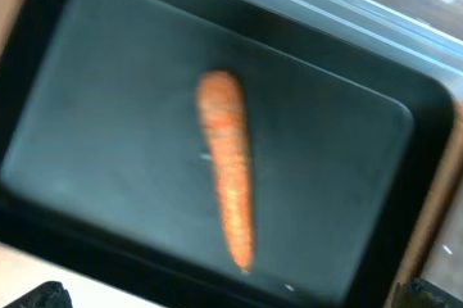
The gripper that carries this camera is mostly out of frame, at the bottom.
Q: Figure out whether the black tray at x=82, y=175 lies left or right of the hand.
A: Left.
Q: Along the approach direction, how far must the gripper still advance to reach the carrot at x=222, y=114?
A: 0.170 m.
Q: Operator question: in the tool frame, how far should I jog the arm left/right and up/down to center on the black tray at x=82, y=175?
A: Left: 0.098 m / down: 0.062 m.
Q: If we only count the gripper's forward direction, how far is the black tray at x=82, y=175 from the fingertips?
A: 0.173 m.
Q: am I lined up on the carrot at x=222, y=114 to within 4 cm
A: Yes.
